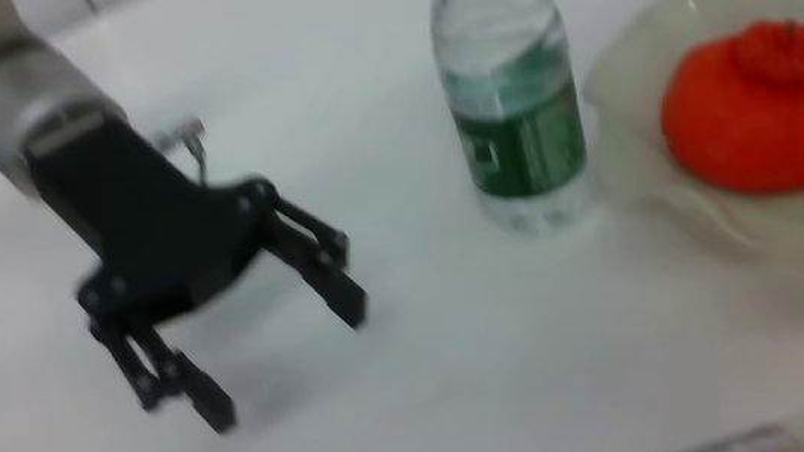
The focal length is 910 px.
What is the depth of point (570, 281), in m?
0.436
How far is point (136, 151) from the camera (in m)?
0.382
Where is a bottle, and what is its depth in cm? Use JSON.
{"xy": [508, 82], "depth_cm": 39.8}
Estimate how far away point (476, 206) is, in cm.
49.2
